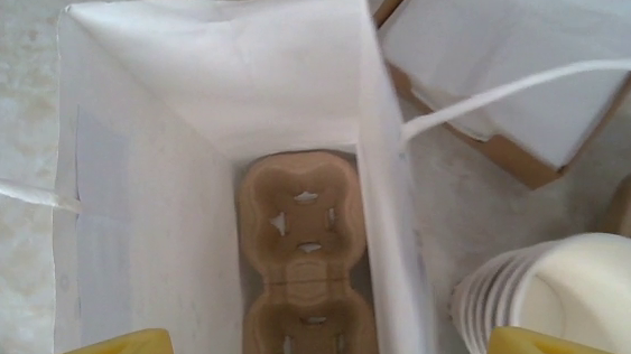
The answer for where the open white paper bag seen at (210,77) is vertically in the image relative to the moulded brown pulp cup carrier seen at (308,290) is up.
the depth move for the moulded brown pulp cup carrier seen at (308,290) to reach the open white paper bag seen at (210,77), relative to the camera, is closer
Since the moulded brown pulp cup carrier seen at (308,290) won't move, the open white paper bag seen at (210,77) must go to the right in the image to meet it.
